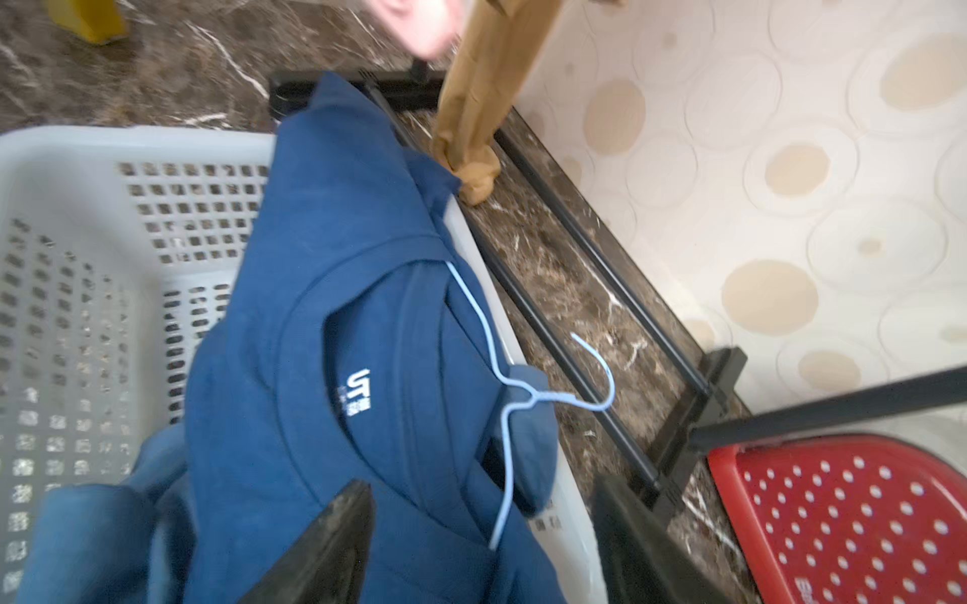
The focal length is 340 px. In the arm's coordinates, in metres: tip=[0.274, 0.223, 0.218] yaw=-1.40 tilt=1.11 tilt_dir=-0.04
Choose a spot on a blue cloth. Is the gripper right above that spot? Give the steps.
Blue cloth: pixel (344, 384)
Spot straight below the gripper: (419, 510)
Gap right in the image ≈ -0.042 m
Gap up in the image ≈ 0.055 m
Image right, in the arm's axes = (cos(yaw), sin(yaw)) = (cos(-1.40), sin(-1.40)) = (0.170, -0.985)
Image up, in the arm's axes = (-sin(yaw), cos(yaw)) = (0.985, 0.170)
Move = gap right × image right + gap up × image up = -0.042 × (0.170, -0.985) + 0.055 × (0.985, 0.170) = (0.047, 0.051) m
Target = tip + move = (0.274, 0.223) + (0.047, 0.051) = (0.321, 0.274) m
Distance to move = √(0.047² + 0.051²) = 0.069 m
Lined up (within 0.02 m)? 0.069 ≥ 0.02, so no
